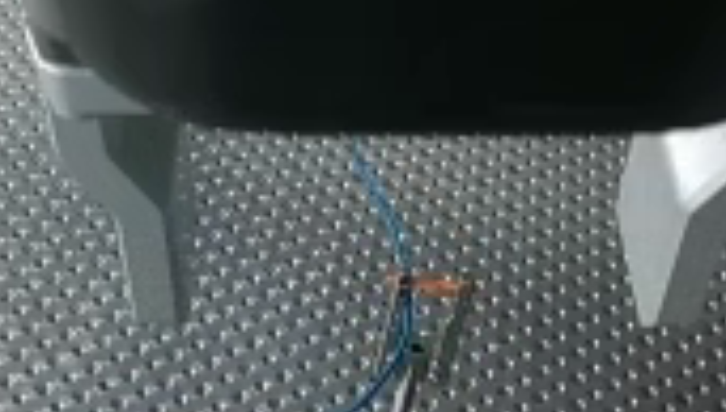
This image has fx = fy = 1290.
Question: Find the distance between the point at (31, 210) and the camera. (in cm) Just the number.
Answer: 76.3

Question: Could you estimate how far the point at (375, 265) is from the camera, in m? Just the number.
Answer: 0.768

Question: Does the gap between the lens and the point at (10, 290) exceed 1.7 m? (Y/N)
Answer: N

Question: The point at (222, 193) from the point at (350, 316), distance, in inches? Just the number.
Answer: 5.0

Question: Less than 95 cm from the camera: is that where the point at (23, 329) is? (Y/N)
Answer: Y

